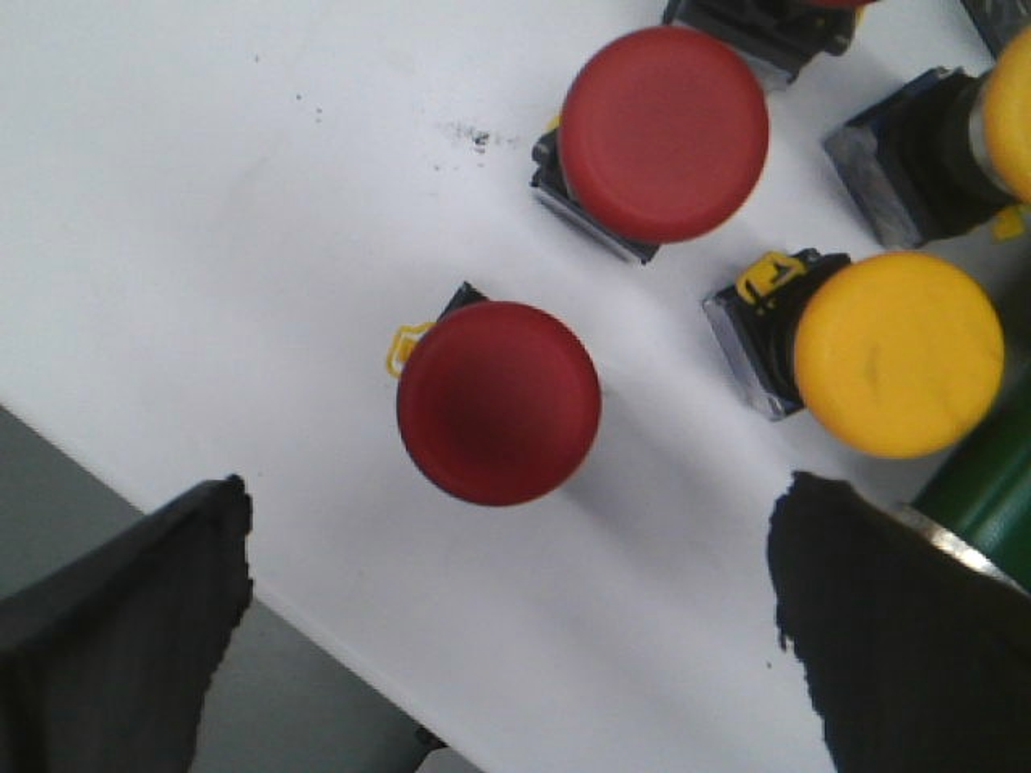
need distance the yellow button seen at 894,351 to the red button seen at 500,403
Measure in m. Best guess: 0.073 m.
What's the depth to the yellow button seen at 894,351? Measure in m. It's 0.147 m away.
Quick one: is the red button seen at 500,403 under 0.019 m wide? No
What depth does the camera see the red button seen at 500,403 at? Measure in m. About 0.147 m.
